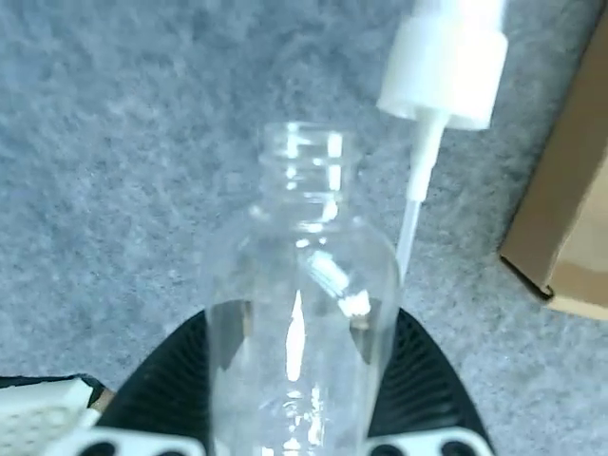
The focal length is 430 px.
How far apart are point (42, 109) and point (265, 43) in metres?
0.090

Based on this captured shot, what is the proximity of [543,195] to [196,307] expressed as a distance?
0.516ft

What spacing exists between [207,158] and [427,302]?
122mm

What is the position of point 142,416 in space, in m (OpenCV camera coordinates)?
(-0.032, 0.035, 0.080)

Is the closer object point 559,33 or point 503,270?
point 559,33

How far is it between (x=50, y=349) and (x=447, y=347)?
0.189 metres

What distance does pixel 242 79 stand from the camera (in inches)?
6.58

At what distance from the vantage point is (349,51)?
0.166 metres

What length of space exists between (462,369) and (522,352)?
31 mm

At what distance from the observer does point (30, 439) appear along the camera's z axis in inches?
7.82

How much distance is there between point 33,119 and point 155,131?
46 mm

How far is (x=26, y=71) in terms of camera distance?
0.161m

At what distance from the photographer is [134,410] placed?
0.080m

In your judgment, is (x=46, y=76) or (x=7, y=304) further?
(x=7, y=304)

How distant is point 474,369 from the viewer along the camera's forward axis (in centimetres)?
21.4

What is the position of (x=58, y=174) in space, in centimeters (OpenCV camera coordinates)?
(-10.5, -2.2, 17.5)

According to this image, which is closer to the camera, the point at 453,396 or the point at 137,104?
the point at 453,396

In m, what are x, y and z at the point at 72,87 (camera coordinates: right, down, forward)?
(-0.093, -0.054, 0.165)

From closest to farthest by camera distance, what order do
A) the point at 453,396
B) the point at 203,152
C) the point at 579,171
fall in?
1. the point at 453,396
2. the point at 579,171
3. the point at 203,152

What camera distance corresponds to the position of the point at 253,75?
0.548 ft

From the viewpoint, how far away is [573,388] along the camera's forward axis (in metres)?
0.220

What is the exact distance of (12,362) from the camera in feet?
0.652

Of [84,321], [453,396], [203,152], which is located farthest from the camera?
[84,321]
